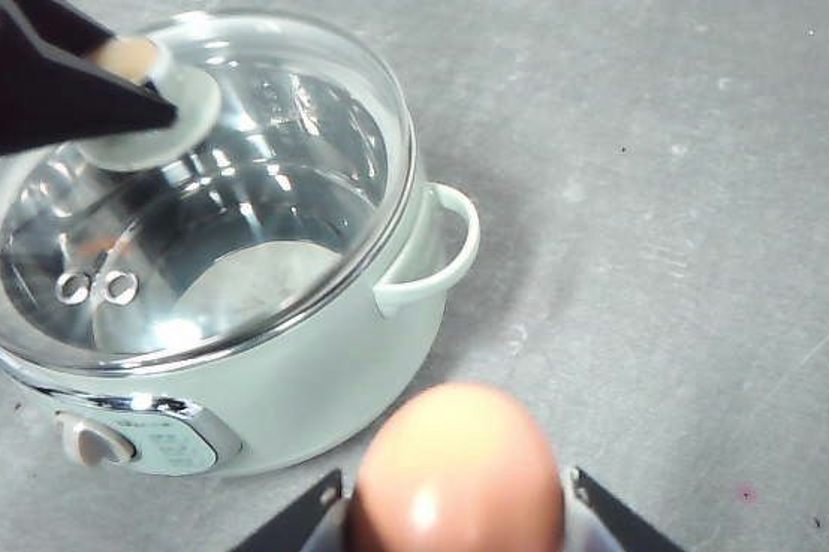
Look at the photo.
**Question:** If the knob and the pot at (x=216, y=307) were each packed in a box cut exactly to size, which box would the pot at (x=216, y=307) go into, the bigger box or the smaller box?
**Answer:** the bigger box

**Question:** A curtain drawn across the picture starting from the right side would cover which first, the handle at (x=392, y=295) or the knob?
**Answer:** the handle

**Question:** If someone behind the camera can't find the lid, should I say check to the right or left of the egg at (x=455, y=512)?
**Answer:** left

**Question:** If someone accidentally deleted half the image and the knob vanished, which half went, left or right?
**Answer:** left

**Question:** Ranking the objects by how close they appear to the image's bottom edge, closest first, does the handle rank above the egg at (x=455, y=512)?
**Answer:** no

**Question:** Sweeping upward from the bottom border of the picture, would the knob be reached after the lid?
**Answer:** no

